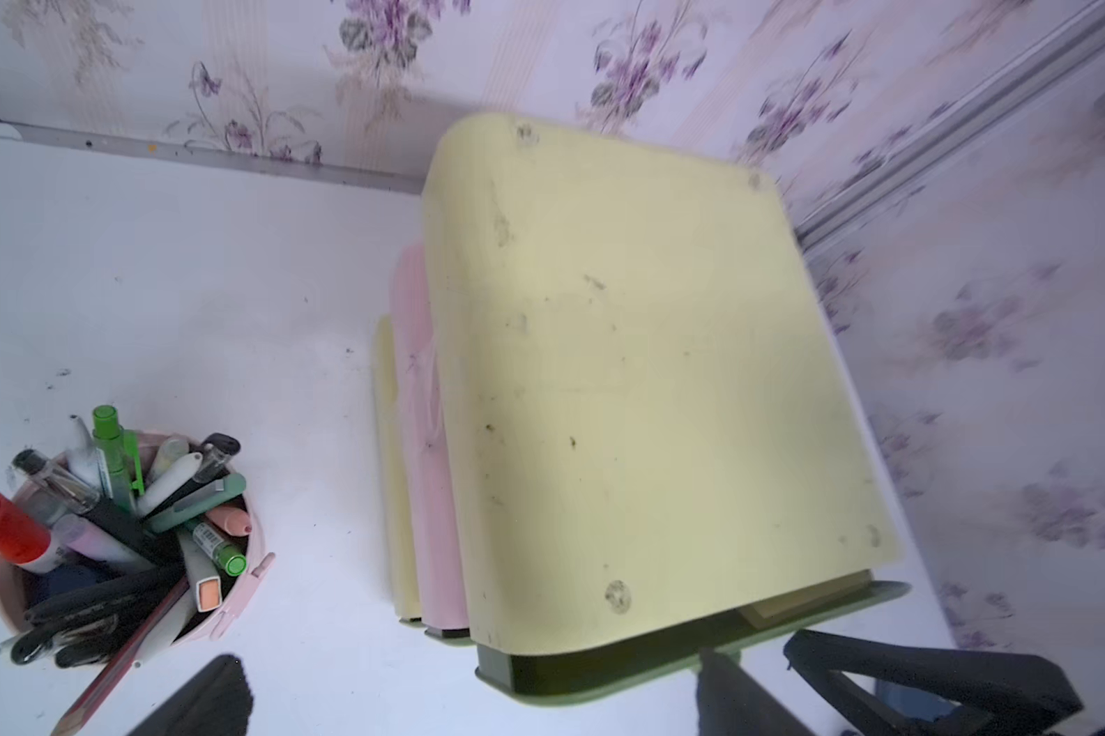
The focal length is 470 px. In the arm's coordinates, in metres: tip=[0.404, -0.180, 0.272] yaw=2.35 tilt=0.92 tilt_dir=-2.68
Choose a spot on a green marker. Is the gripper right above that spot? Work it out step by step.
Green marker: pixel (108, 433)
Spot straight below the gripper: (338, 637)
Error right in the image ≈ -0.117 m
Error up in the image ≈ 0.078 m
Image right, in the arm's axes = (cos(yaw), sin(yaw)) = (cos(2.35), sin(2.35)) = (-0.703, 0.711)
Image up, in the arm's axes = (-sin(yaw), cos(yaw)) = (-0.711, -0.703)
Move = error right · image right + error up · image up = -0.117 · (-0.703, 0.711) + 0.078 · (-0.711, -0.703) = (0.027, -0.138) m
Target = tip + move = (0.404, -0.180) + (0.027, -0.138) = (0.431, -0.318) m
Distance to move = √(0.027² + (-0.138)²) = 0.141 m
Lined up (within 0.02 m)? 0.141 ≥ 0.02, so no
